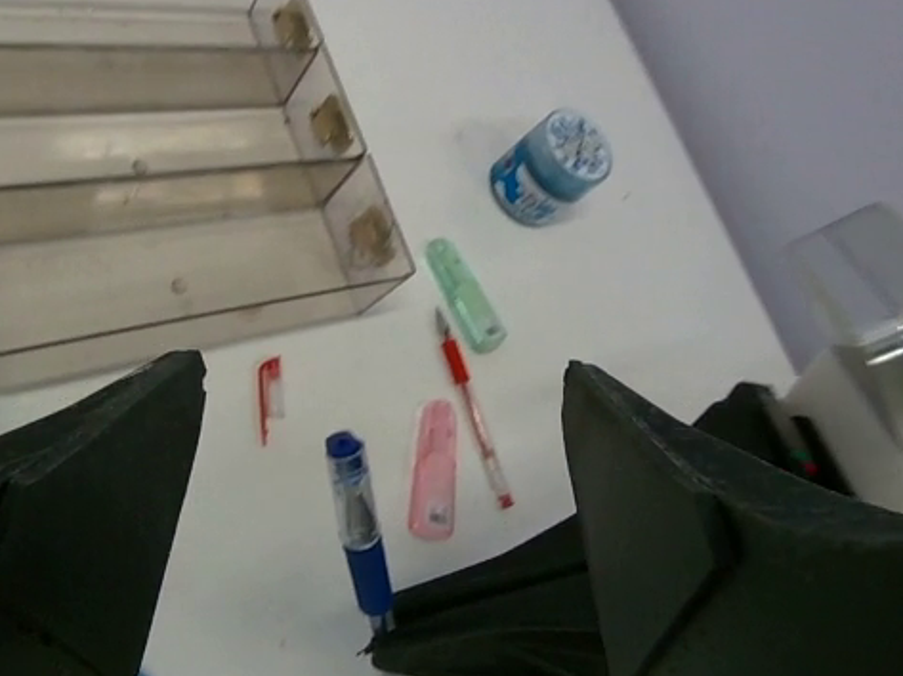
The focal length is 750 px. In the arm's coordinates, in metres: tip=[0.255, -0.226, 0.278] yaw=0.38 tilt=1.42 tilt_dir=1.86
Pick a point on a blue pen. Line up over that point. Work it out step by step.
Blue pen: pixel (346, 451)
Spot straight below the gripper: (106, 563)
Error right in the picture ~ 0.008 m
Error up in the picture ~ -0.006 m (as if seen from straight overhead; perspective puts the point's pixel above the landing spot)
Picture right, in the arm's axes = (cos(yaw), sin(yaw)) = (cos(0.38), sin(0.38)) = (0.929, 0.371)
Picture up, in the arm's axes = (-sin(yaw), cos(yaw)) = (-0.371, 0.929)
Move = error right * picture right + error up * picture up = 0.008 * (0.929, 0.371) + (-0.006) * (-0.371, 0.929) = (0.010, -0.003) m
Goal = tip + move = (0.255, -0.226) + (0.010, -0.003) = (0.265, -0.229) m
Distance to move = sqrt(0.010**2 + (-0.003)**2) = 0.010 m
Lined up to begin with (within 0.02 m)? 0.010 < 0.02, so yes
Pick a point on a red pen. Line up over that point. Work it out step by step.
Red pen: pixel (453, 352)
Spot straight below the gripper: (106, 563)
Error right in the picture ~ 0.191 m
Error up in the picture ~ 0.149 m
Picture right, in the arm's axes = (cos(yaw), sin(yaw)) = (cos(0.38), sin(0.38)) = (0.929, 0.371)
Picture up, in the arm's axes = (-sin(yaw), cos(yaw)) = (-0.371, 0.929)
Move = error right * picture right + error up * picture up = 0.191 * (0.929, 0.371) + 0.149 * (-0.371, 0.929) = (0.122, 0.209) m
Goal = tip + move = (0.255, -0.226) + (0.122, 0.209) = (0.377, -0.017) m
Distance to move = sqrt(0.122**2 + 0.209**2) = 0.242 m
Lined up to begin with (within 0.02 m)? 0.242 >= 0.02, so no
